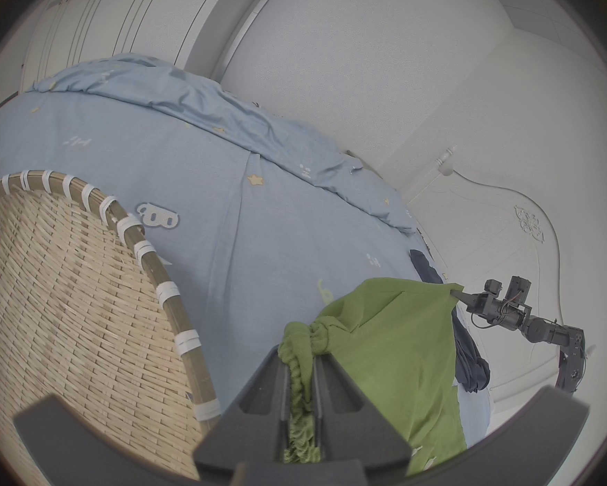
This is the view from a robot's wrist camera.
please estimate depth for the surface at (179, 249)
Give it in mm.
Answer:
It's about 158 millimetres away.
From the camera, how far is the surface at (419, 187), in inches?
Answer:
Close to 44.0 inches.
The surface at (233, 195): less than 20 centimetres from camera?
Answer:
No.
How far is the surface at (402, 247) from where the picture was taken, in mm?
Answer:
Looks like 613 millimetres.
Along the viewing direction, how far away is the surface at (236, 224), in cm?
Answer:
Somewhere near 22.4 centimetres.
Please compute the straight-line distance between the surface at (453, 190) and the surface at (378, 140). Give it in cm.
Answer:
They're about 80.8 centimetres apart.
